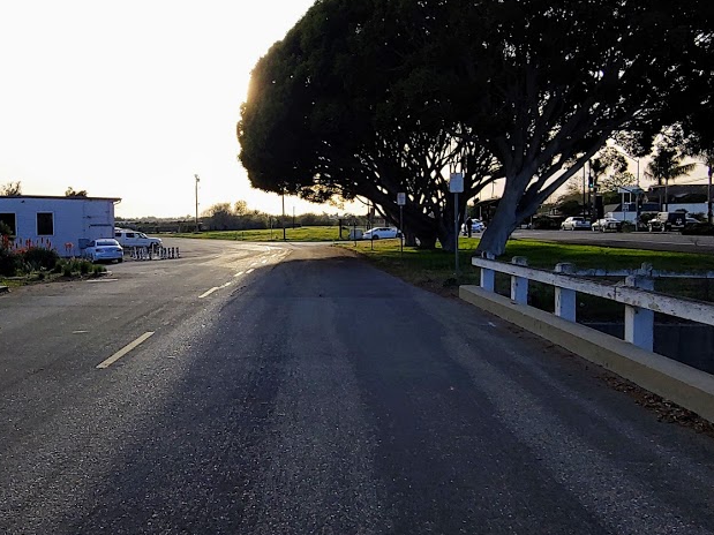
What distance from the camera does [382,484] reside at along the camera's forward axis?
16.5 feet

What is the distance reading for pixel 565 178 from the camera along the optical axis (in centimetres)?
3230

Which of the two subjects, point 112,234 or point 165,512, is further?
point 112,234

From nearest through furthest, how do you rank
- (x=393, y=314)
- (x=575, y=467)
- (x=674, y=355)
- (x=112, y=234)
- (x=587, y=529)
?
(x=587, y=529), (x=575, y=467), (x=674, y=355), (x=393, y=314), (x=112, y=234)

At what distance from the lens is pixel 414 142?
42268 millimetres

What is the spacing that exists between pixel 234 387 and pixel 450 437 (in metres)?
2.58

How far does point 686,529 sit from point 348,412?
10.2ft

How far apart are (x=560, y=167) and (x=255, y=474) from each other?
3095 cm

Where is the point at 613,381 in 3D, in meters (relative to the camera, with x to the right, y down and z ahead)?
(2.67, 1.19, 8.32)

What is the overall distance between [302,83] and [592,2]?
14.2 m

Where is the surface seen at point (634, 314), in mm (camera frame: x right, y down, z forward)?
(3127, 524, 8970)

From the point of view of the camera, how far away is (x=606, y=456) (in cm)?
576

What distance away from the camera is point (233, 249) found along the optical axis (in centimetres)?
5421

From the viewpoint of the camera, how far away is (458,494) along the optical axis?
4.90 m

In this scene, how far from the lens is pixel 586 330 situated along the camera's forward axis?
10160 mm

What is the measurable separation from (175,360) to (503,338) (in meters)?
4.78

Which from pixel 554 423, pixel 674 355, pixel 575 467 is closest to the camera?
pixel 575 467

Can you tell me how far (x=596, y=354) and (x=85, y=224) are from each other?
42270 mm

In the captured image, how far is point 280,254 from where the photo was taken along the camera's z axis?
44687mm

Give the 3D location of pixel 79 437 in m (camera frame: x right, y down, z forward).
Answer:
(-2.20, 1.35, 5.96)

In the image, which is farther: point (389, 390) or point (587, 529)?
point (389, 390)

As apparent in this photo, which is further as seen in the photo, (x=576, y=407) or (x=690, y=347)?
(x=690, y=347)

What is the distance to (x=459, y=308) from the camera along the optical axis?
50.6ft
